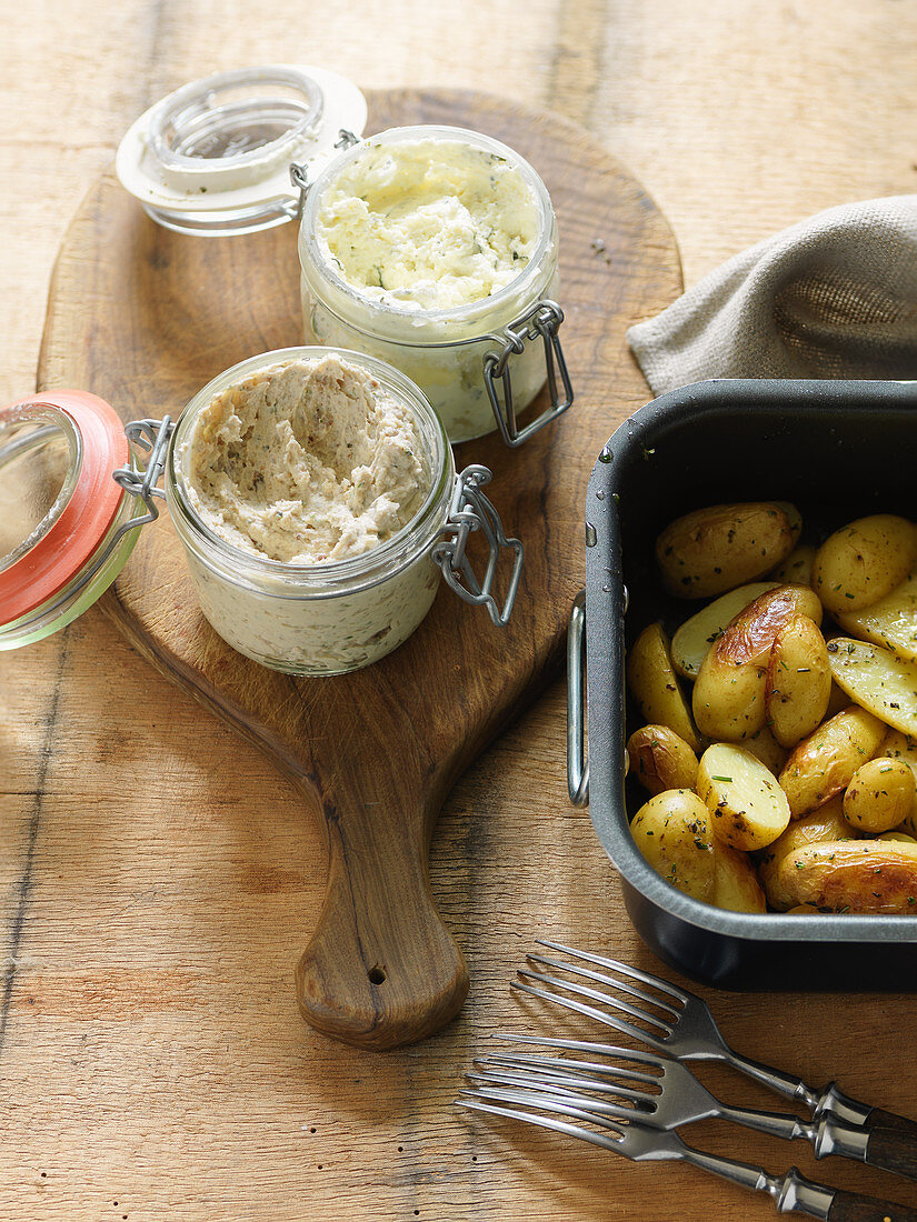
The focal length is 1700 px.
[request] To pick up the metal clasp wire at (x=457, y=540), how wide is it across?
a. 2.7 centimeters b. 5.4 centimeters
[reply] a. 2.7 centimeters
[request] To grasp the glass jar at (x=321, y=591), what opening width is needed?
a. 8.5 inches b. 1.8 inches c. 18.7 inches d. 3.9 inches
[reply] d. 3.9 inches
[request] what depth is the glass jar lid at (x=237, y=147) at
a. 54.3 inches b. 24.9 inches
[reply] b. 24.9 inches
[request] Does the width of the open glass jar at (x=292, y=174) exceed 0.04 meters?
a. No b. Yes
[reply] b. Yes
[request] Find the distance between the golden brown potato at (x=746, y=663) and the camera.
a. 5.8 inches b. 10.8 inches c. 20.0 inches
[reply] c. 20.0 inches
